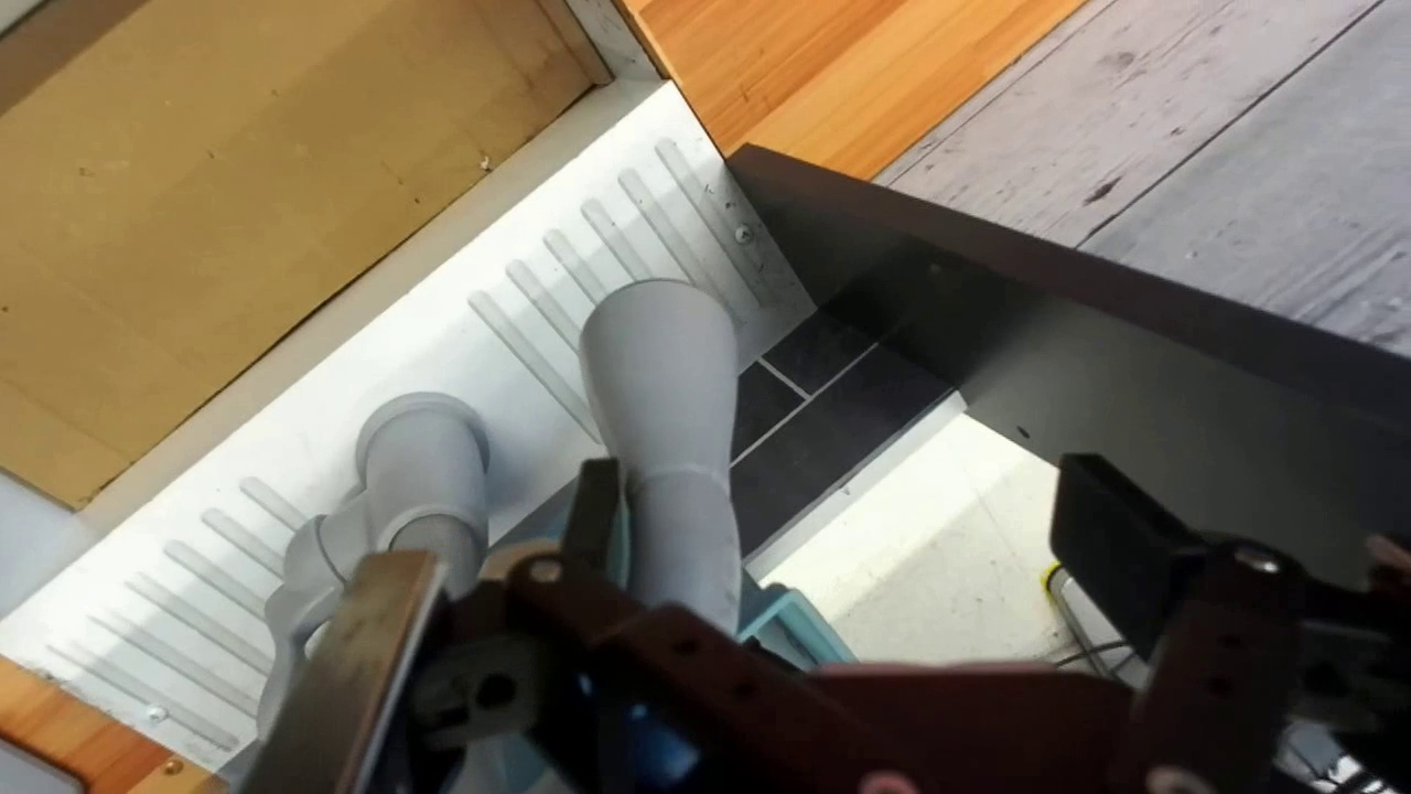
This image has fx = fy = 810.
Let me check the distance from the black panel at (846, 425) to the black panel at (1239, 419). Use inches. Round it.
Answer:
6 in
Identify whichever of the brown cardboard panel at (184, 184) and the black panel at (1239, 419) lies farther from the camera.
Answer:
the brown cardboard panel
